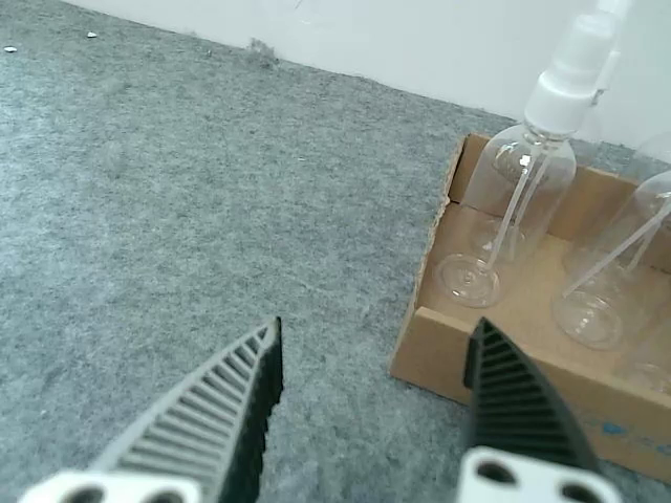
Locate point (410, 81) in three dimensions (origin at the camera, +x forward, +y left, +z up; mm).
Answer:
(437, -71, 159)

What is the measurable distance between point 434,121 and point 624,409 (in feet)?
0.935

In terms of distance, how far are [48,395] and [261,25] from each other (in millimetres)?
363

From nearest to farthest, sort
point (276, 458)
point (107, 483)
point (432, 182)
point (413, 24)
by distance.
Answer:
1. point (107, 483)
2. point (276, 458)
3. point (432, 182)
4. point (413, 24)

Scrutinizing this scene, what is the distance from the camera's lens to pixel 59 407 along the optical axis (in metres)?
0.199

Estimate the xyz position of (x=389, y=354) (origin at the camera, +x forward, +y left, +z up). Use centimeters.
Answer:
(23.6, -2.8, -5.1)

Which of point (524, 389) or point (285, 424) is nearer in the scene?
point (524, 389)

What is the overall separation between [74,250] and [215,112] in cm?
16.6

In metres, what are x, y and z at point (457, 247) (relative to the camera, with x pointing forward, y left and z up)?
(0.293, -0.077, 0.003)

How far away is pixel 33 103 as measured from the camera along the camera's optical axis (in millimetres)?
352

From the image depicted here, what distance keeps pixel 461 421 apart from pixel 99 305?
0.184 meters

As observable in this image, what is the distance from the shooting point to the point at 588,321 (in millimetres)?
264

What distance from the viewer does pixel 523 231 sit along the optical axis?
24.3 centimetres

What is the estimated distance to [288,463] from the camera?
0.638ft

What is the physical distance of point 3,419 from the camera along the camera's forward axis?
19.3cm

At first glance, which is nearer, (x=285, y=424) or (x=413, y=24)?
(x=285, y=424)

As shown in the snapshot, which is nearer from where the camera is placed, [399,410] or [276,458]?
[276,458]

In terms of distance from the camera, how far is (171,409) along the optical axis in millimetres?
90

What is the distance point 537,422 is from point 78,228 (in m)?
0.263

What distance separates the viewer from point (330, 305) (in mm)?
254

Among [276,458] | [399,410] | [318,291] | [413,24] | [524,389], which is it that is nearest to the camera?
[524,389]

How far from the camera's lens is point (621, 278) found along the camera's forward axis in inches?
11.50

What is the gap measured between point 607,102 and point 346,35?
0.232 meters
